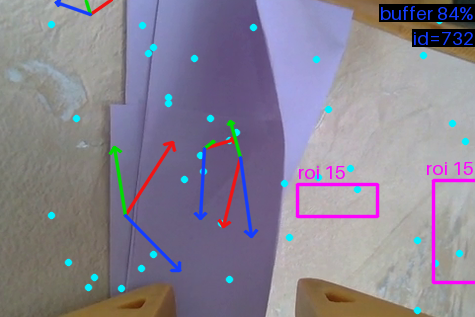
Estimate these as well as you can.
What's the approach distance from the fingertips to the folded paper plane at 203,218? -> approximately 0.013 meters
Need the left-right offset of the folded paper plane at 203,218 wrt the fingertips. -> left 0.007 meters
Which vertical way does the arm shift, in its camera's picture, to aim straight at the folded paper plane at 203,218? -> up
